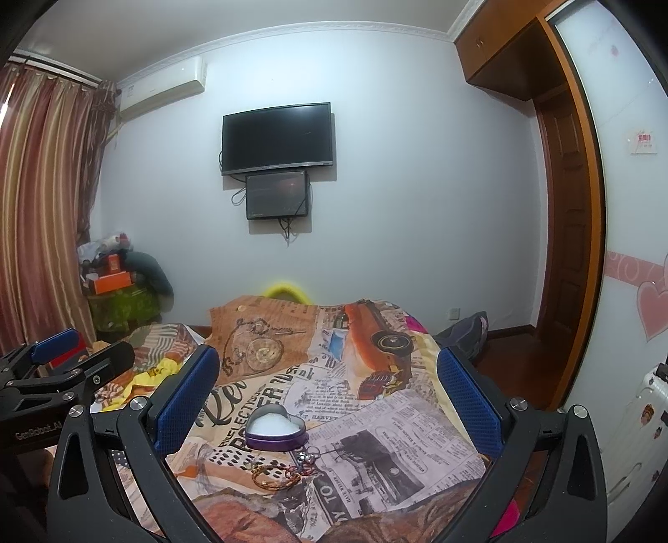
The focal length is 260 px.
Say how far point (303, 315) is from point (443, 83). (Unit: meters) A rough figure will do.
approximately 1.9 metres
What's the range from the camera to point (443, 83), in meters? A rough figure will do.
approximately 1.4 metres
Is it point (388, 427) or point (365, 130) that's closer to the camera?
point (388, 427)
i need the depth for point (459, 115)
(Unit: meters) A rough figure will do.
approximately 1.4 metres
